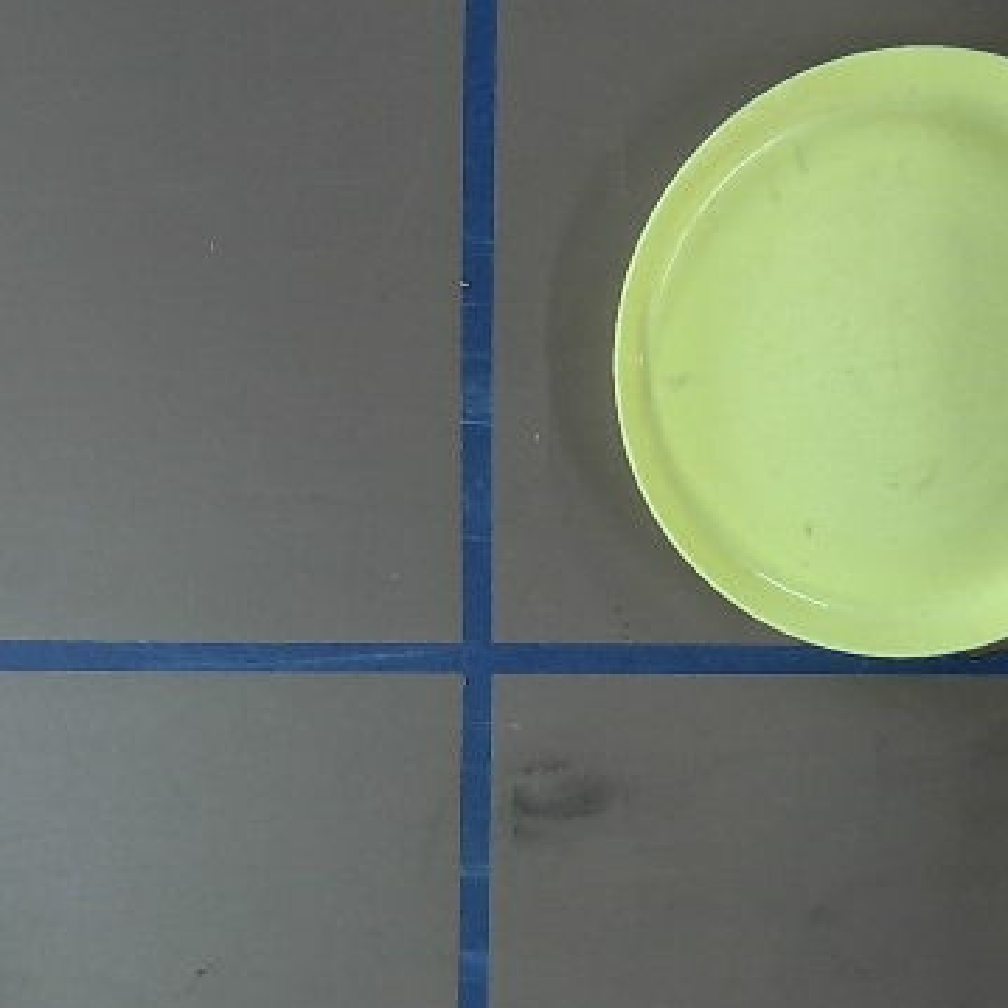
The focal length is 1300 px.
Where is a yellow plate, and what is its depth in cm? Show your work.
Pixel: (913, 321)
Endpoints: (912, 49), (912, 655)
Span in pixels = 655 - 49 = 606 px
Actual span ≈ 18.6 cm
Distance = focal length · actual span / span in pixels = 1300 · 18.6 / 606 = 39.9 cm
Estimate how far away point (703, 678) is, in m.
0.432
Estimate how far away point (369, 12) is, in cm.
39.8
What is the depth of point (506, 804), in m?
0.436
